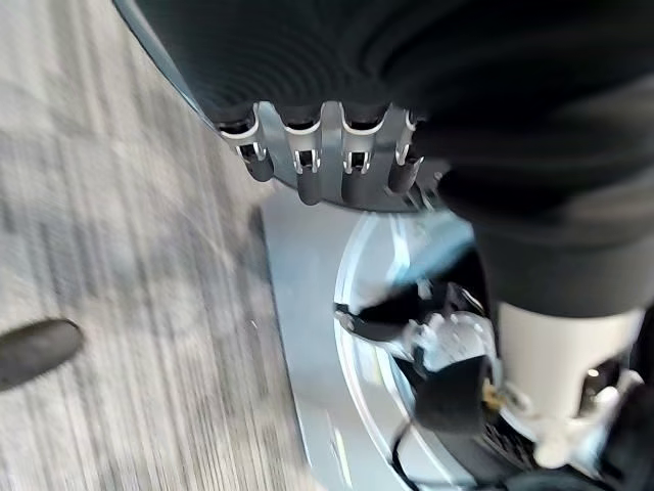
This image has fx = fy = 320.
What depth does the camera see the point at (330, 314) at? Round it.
0.46 m, roughly.

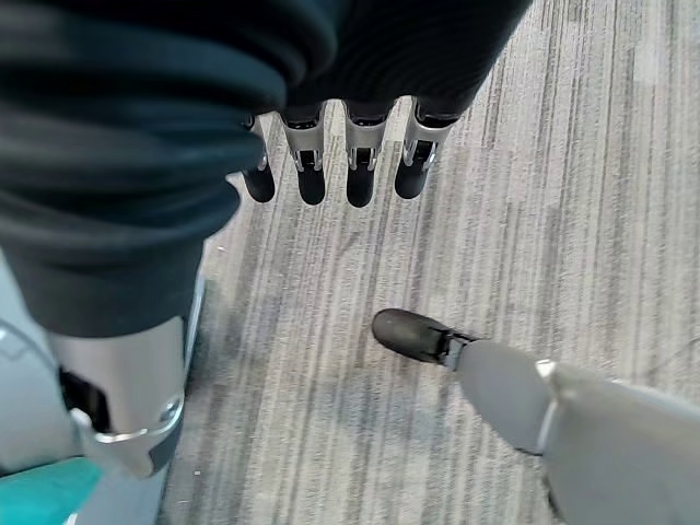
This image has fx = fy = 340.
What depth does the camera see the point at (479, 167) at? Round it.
0.55 m, roughly.

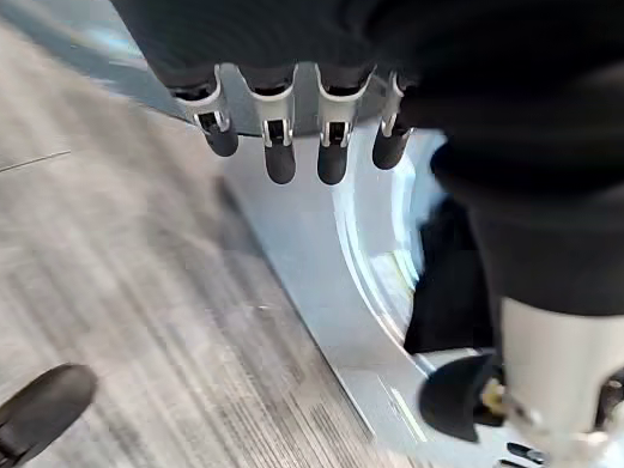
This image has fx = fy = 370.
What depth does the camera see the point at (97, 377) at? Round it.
0.44 m, roughly.

